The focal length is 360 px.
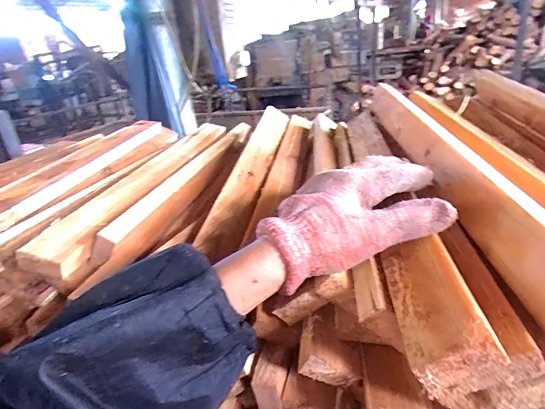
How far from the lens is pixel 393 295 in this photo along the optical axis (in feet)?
0.746

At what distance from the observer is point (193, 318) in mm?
218

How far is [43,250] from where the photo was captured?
0.309 m

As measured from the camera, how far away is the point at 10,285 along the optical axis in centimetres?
32.7

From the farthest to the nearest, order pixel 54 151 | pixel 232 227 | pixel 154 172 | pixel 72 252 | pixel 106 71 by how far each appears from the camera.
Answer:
1. pixel 106 71
2. pixel 54 151
3. pixel 154 172
4. pixel 232 227
5. pixel 72 252

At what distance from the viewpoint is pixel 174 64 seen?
1.452 meters

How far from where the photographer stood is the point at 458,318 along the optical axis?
0.183m

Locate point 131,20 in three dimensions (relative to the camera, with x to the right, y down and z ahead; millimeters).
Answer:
(-643, -835, 1636)

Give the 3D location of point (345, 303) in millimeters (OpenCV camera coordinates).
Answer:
(53, 72, 260)

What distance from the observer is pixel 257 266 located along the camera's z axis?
9.78 inches

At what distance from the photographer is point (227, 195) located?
406 mm

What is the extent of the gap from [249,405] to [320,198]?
256 mm

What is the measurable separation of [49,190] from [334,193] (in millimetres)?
380

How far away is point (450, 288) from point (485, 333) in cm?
3.3

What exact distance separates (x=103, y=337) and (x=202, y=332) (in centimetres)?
5.6

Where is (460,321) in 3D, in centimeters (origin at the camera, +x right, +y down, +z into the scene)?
(9.4, 5.9, 18.1)

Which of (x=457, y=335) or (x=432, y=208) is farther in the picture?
(x=432, y=208)

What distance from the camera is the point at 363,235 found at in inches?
9.42

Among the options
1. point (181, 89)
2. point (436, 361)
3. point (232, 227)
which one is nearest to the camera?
point (436, 361)

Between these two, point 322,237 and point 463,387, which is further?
point 322,237

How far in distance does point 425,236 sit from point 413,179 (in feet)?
0.199

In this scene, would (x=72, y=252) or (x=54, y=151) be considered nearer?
(x=72, y=252)
